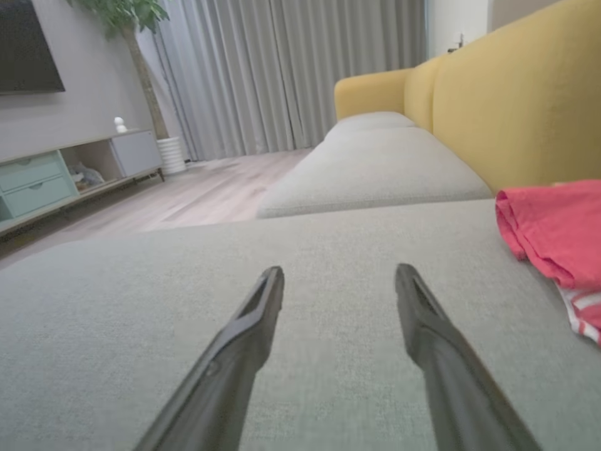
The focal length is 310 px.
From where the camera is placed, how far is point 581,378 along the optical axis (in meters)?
0.162

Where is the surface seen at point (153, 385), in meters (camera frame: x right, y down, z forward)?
(-0.109, 0.118, 0.229)

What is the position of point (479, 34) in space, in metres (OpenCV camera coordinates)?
(0.956, -1.027, 1.604)

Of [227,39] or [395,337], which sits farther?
[227,39]

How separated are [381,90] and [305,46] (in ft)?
4.219

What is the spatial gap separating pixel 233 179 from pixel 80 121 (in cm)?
128.4

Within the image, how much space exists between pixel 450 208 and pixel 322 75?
3481 millimetres

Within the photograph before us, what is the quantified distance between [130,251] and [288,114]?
11.585ft

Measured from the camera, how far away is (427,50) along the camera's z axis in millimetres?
3081

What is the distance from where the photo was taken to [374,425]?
0.169 meters

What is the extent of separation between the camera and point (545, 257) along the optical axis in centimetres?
23.6

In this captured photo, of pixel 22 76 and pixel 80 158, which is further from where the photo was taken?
pixel 80 158

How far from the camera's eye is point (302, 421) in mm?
181

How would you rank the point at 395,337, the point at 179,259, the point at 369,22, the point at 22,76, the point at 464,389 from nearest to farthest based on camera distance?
the point at 464,389
the point at 395,337
the point at 179,259
the point at 22,76
the point at 369,22

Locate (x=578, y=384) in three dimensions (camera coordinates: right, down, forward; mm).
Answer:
(170, 97, 160)

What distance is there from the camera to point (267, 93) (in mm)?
3707

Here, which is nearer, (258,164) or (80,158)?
(80,158)

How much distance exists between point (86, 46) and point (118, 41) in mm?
451

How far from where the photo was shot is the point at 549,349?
0.184 meters

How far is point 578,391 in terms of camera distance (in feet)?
0.512

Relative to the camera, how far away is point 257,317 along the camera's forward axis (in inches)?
3.34

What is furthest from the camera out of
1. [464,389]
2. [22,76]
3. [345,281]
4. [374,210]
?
[22,76]

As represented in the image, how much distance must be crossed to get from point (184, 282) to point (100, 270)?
15.8 centimetres
